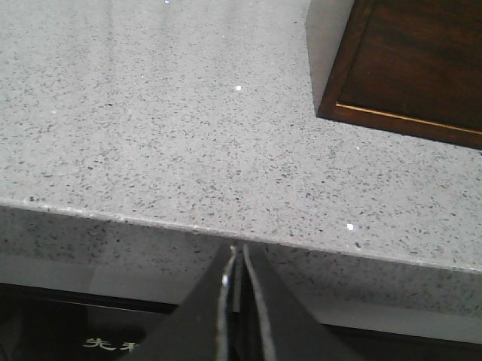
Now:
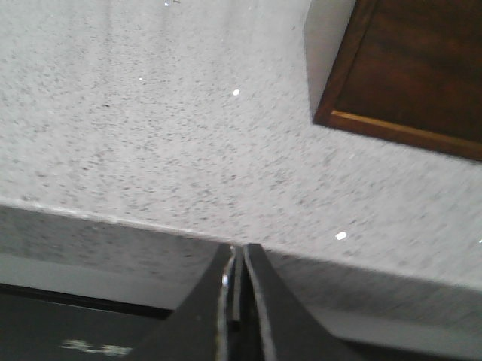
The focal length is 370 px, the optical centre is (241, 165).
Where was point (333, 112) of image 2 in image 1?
[337, 105]
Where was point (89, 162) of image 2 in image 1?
[94, 161]
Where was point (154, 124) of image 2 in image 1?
[158, 121]
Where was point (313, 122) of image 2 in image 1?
[317, 116]
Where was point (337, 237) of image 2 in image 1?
[346, 229]
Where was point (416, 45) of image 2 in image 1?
[420, 33]
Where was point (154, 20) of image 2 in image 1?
[154, 18]
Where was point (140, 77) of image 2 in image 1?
[142, 75]
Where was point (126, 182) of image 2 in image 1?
[131, 180]
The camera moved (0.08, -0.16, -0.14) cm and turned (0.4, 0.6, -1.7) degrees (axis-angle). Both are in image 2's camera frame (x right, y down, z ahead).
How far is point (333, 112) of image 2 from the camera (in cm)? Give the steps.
Match in image 1: (337, 105)
Lens distortion: small
Corrected for the turn = (337, 105) rotated by (-0.4, -0.6, 1.7) degrees = (334, 111)
Parallax in x = 334 − 333 = 1 px, too small to triangulate
Depth by eye ≈ 28.4 cm
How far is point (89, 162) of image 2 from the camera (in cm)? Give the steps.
Match in image 1: (94, 161)
Lens distortion: small
Corrected for the turn = (94, 161) rotated by (-0.4, -0.6, 1.7) degrees = (90, 159)
Parallax in y = 159 − 162 = -3 px, too small to triangulate
Depth by eye ≈ 20.7 cm
